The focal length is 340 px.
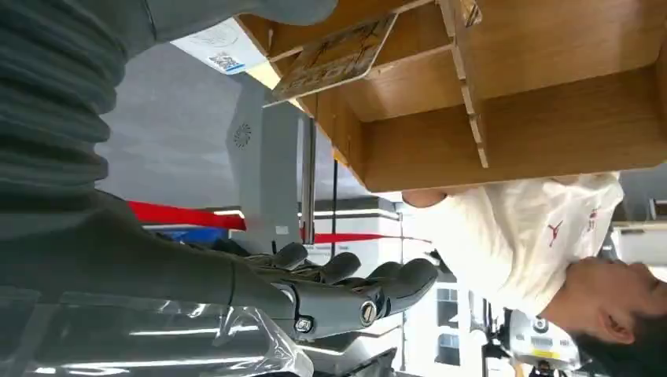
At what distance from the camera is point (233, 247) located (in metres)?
1.177

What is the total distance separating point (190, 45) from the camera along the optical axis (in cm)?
26.9

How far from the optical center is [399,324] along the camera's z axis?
5.742 meters

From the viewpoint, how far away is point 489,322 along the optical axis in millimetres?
1783
